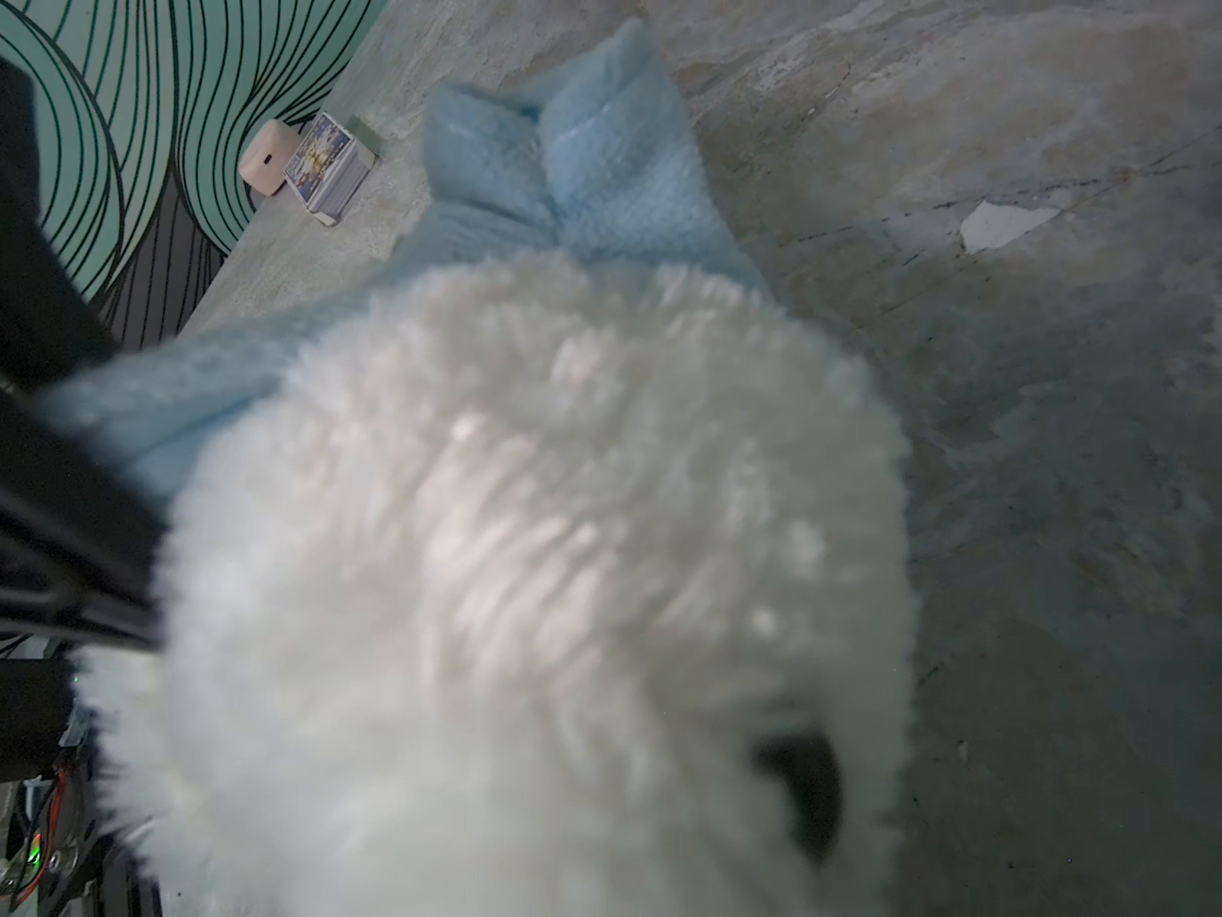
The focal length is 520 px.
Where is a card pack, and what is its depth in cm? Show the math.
Position in the image: (329, 163)
Endpoints: (303, 206), (350, 133)
Span in the image = √((350 − 303)² + (206 − 133)²) = 87 px
Actual span ≈ 5.8 cm
Depth = focal length × actual span / span in the image = 520 × 5.8 / 87 = 34.7 cm
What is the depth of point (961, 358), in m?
0.137
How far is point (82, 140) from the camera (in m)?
0.425
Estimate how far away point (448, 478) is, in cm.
4.7
